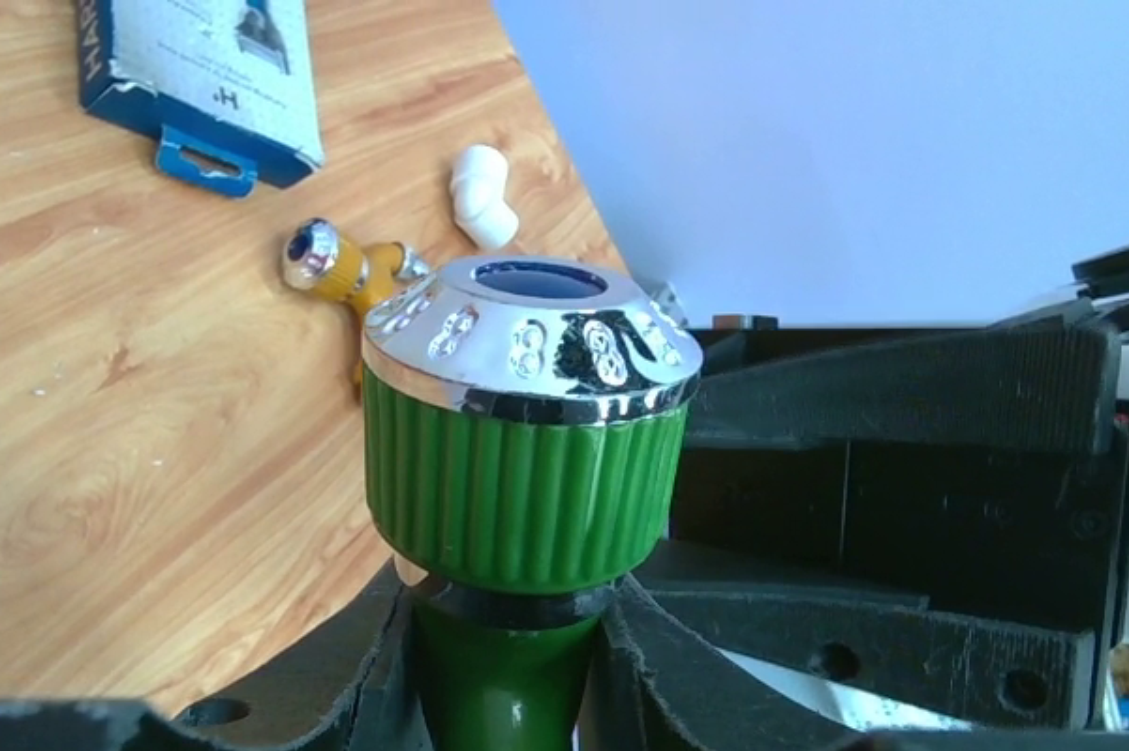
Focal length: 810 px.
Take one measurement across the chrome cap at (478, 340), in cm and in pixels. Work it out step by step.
Actual span ≈ 3.7 cm
Edge pixels: (363, 340), (694, 340)
Span in pixels = 694 - 363 = 331 px
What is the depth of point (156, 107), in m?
0.366
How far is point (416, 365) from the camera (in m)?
0.081
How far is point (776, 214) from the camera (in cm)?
75.6
